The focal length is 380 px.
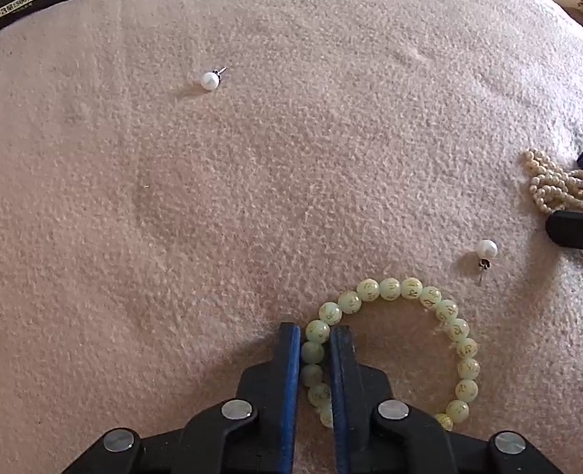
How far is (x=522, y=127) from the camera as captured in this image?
170 millimetres

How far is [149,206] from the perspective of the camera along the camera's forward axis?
0.139 meters

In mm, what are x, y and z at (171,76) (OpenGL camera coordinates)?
(-61, 81, -174)

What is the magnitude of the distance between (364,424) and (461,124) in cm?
14.7

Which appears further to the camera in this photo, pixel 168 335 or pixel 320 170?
pixel 320 170

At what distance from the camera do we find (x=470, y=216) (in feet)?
0.472

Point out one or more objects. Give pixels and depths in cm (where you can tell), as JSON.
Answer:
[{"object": "pink blanket", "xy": [310, 146], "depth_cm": 15.4}, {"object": "pale green bead bracelet", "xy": [440, 310]}, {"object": "necklace", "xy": [557, 186]}]

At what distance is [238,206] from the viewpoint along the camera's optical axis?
14.0 centimetres

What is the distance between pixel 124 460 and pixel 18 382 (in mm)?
78

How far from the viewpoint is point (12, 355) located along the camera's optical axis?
0.355 feet

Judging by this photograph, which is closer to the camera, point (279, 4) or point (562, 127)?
point (562, 127)

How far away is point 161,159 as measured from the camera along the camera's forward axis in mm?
149

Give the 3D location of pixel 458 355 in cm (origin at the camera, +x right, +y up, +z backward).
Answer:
(5.7, -4.1, -11.7)

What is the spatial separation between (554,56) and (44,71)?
352mm

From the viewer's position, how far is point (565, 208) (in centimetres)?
14.8

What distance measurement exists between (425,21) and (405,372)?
21.5 cm

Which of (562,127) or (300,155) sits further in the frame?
(562,127)

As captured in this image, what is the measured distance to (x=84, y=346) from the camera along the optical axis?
0.113 m
